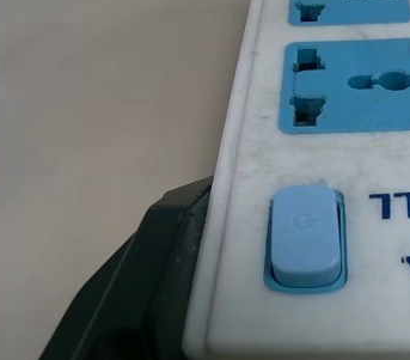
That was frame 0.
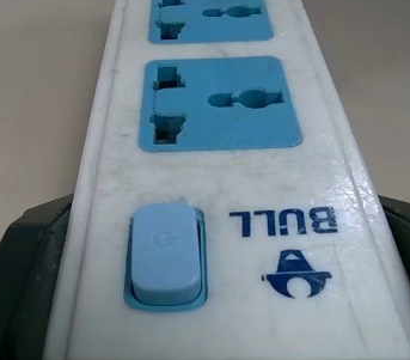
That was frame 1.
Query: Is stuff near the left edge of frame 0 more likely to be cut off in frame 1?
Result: Yes
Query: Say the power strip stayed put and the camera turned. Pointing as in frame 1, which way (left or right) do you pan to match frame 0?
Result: Left
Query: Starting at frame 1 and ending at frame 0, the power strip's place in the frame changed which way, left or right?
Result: Right
